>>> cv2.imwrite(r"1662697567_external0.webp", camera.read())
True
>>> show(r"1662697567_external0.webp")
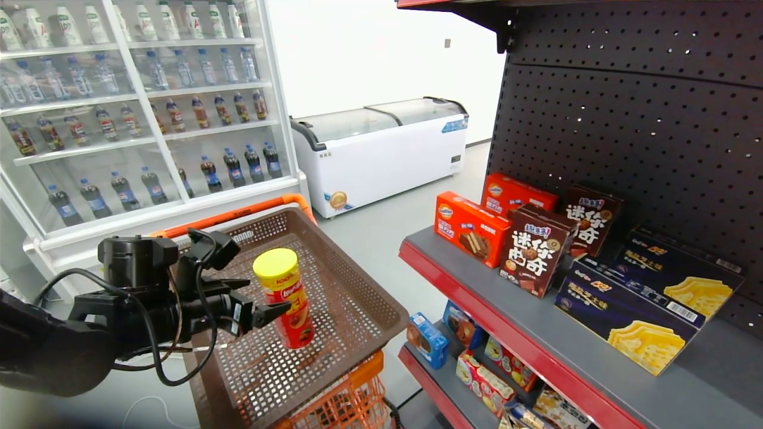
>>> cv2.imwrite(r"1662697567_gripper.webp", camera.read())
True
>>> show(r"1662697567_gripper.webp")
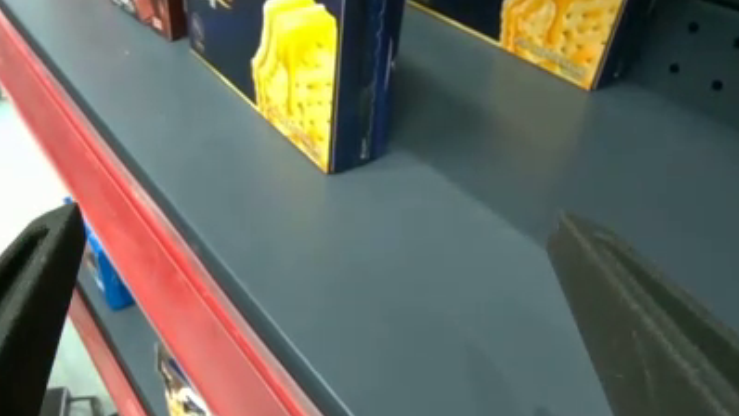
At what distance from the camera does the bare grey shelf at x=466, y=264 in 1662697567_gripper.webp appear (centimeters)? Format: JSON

{"value_cm": 30.4}

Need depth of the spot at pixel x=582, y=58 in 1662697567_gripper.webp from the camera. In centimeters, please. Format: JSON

{"value_cm": 42.6}

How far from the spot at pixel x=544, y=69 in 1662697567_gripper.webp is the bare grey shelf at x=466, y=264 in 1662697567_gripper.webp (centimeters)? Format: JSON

{"value_cm": 20.1}

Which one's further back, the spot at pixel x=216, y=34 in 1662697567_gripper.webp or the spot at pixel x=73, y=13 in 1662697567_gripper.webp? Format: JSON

{"value": "spot at pixel x=73, y=13 in 1662697567_gripper.webp"}

